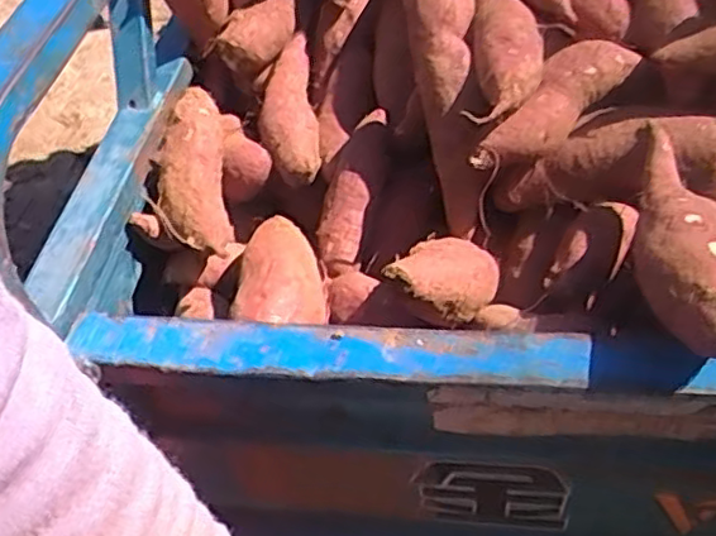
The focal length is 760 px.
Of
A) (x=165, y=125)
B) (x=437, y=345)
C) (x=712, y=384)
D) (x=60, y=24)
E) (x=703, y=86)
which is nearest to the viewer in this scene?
(x=712, y=384)

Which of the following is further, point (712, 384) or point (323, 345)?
point (323, 345)

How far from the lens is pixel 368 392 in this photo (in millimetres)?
446

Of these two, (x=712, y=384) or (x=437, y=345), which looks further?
(x=437, y=345)

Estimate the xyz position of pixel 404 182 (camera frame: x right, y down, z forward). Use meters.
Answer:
(0.040, -0.074, 0.653)

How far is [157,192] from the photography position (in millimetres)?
611

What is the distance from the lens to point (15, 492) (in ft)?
0.83

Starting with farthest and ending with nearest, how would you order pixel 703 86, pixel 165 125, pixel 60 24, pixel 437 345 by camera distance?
pixel 165 125
pixel 703 86
pixel 60 24
pixel 437 345

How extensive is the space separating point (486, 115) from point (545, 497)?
265 millimetres

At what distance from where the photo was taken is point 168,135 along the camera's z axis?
24.72 inches

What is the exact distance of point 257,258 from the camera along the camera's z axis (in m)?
0.57

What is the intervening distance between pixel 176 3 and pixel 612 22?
1.196ft

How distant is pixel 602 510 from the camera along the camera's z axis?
52.9 centimetres

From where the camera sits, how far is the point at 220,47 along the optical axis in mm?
683

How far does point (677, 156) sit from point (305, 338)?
30.6cm

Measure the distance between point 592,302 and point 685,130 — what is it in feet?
0.46

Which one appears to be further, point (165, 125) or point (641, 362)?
point (165, 125)

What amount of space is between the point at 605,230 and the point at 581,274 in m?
0.04

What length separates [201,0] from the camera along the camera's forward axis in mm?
640

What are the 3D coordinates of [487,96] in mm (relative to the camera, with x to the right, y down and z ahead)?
(92, -122, 537)

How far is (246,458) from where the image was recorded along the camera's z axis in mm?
570

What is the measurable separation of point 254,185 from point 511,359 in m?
0.30

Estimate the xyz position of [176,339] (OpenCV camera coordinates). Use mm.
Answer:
(-113, 45, 471)
